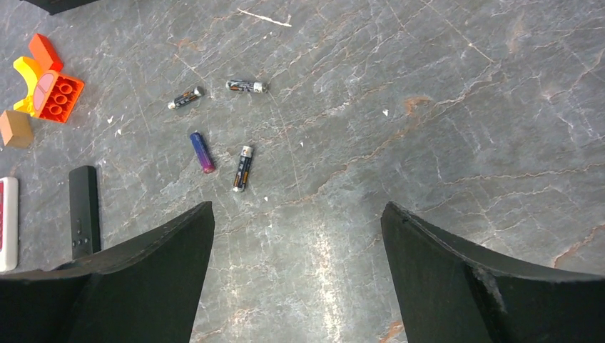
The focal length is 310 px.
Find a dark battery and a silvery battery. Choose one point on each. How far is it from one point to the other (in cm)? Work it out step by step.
Dark battery: pixel (240, 181), depth ≈ 27.7 cm
Silvery battery: pixel (236, 85), depth ≈ 28.8 cm
Offset in the image plane ≈ 9.0 cm
Depth offset = 28.8 − 27.7 = 1.1 cm
Total distance = √(offset in the image plane² + depth offset²) = √(9.0² + 1.1²) = 9.1 cm
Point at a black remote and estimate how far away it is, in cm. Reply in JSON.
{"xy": [83, 175], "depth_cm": 37.0}
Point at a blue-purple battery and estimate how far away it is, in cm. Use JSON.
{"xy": [200, 146], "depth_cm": 30.0}
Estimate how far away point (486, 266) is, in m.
0.073
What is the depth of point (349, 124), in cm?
24.7
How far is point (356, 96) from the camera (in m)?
0.247
